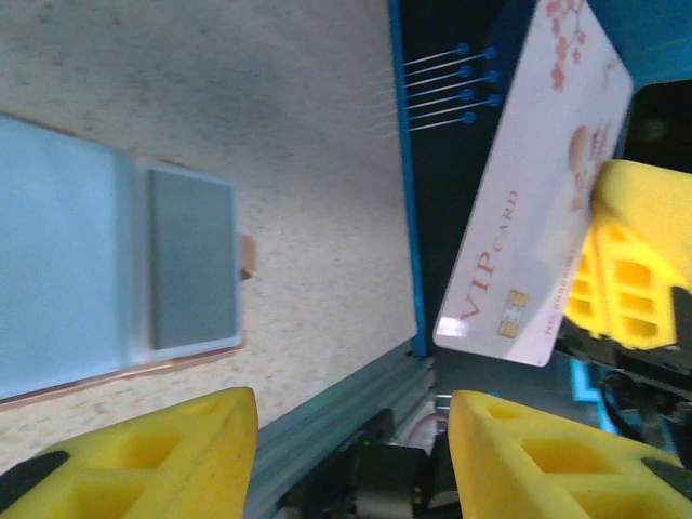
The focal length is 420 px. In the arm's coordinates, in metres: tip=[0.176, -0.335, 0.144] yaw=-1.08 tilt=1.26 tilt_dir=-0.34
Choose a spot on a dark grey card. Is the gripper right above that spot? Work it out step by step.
Dark grey card: at (194, 260)
Going straight down, the gripper lands at: (21, 390)
Offset right in the image ≈ 0.069 m
Offset up in the image ≈ 0.061 m
Image right, in the arm's axes = (cos(yaw), sin(yaw)) = (cos(-1.08), sin(-1.08)) = (0.471, -0.882)
Image up, in the arm's axes = (-sin(yaw), cos(yaw)) = (0.882, 0.471)
Move = offset right × image right + offset up × image up = 0.069 × (0.471, -0.882) + 0.061 × (0.882, 0.471) = (0.086, -0.032) m
Goal = tip + move = (0.176, -0.335) + (0.086, -0.032) = (0.262, -0.367) m
Length of the move = √(0.086² + (-0.032)²) = 0.092 m
Lined up (within 0.02 m)? 0.092 ≥ 0.02, so no
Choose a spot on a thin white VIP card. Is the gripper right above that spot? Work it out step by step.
Thin white VIP card: at (535, 205)
Going straight down, the gripper lands at: (21, 390)
Offset right in the image ≈ 0.011 m
Offset up in the image ≈ 0.046 m
Image right, in the arm's axes = (cos(yaw), sin(yaw)) = (cos(-1.08), sin(-1.08)) = (0.471, -0.882)
Image up, in the arm's axes = (-sin(yaw), cos(yaw)) = (0.882, 0.471)
Move = offset right × image right + offset up × image up = 0.011 × (0.471, -0.882) + 0.046 × (0.882, 0.471) = (0.046, 0.012) m
Goal = tip + move = (0.176, -0.335) + (0.046, 0.012) = (0.222, -0.323) m
Length of the move = √(0.046² + 0.012²) = 0.048 m
Lined up (within 0.02 m)? 0.048 ≥ 0.02, so no
